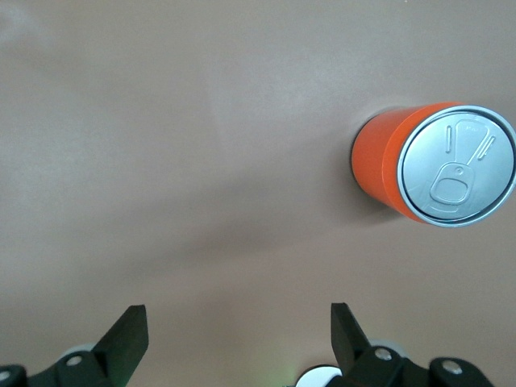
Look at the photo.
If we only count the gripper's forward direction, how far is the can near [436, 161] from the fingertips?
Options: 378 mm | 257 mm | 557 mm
257 mm

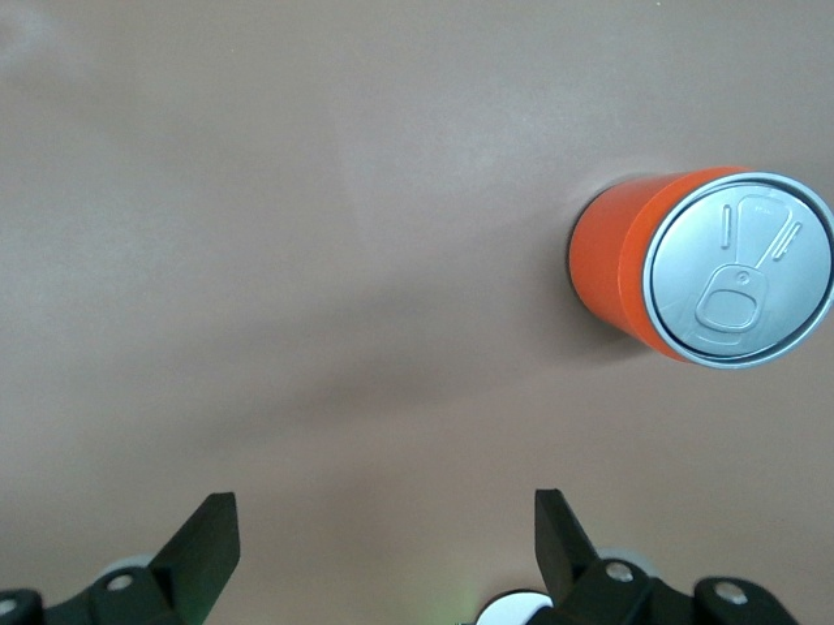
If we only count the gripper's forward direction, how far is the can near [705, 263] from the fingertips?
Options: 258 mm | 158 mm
258 mm

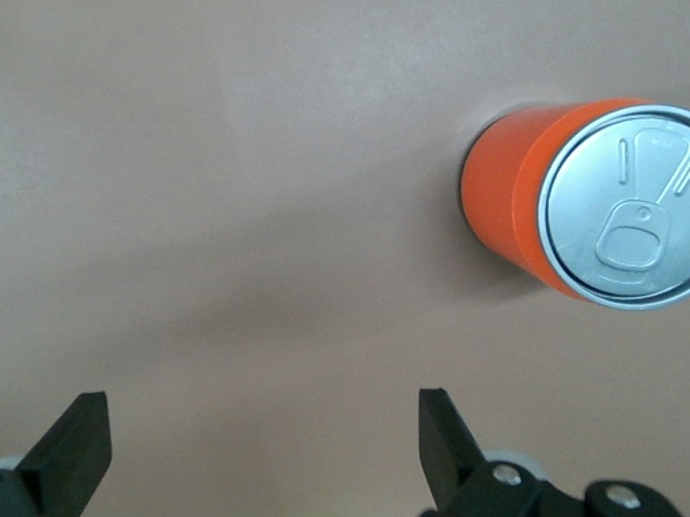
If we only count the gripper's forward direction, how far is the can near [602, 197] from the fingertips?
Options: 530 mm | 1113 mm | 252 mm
252 mm

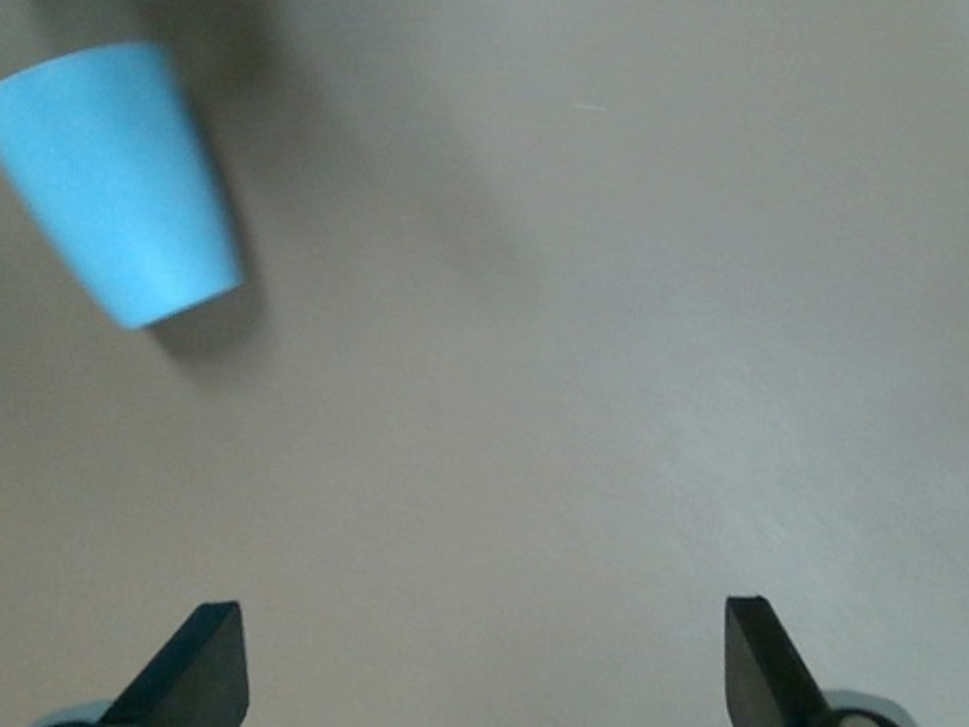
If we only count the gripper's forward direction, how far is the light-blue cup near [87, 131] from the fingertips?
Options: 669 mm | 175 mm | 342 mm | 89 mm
175 mm

